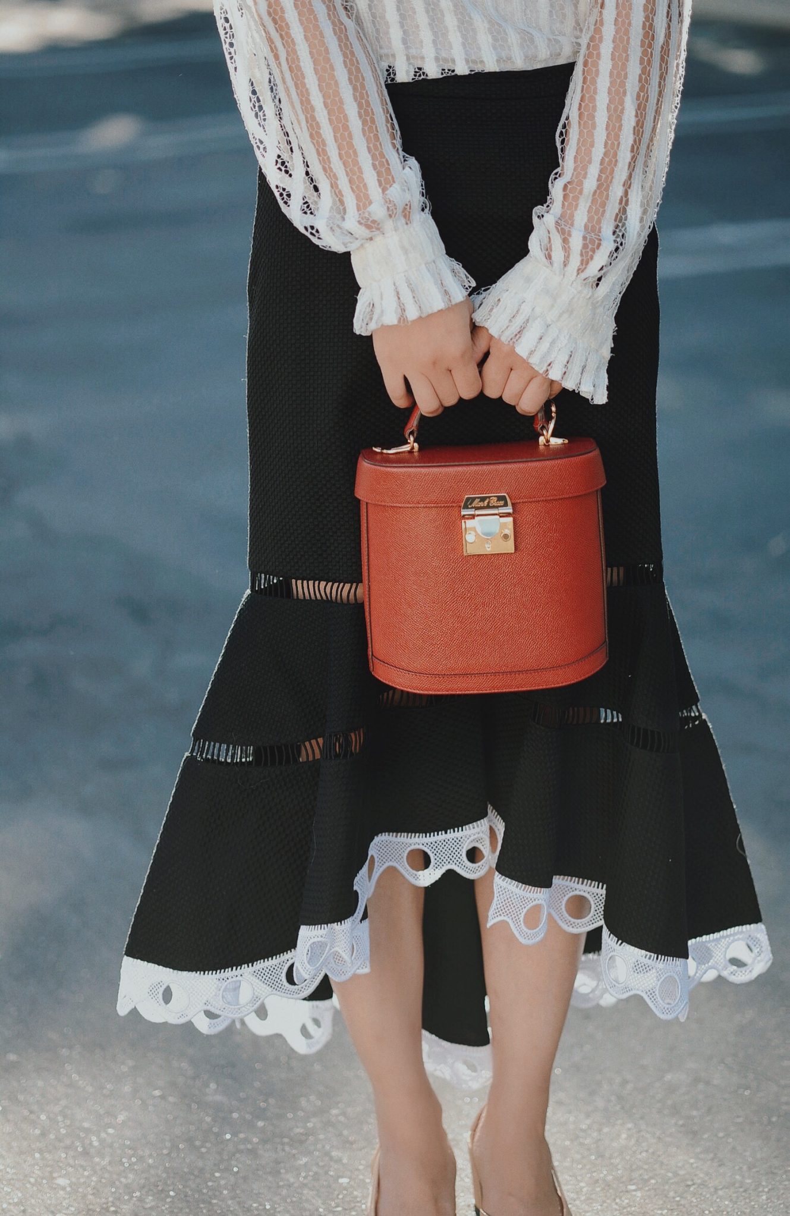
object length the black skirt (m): 0.8
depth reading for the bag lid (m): 1.5
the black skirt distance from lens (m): 1.7
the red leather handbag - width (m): 0.2
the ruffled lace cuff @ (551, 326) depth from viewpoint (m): 1.5
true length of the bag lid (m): 0.2
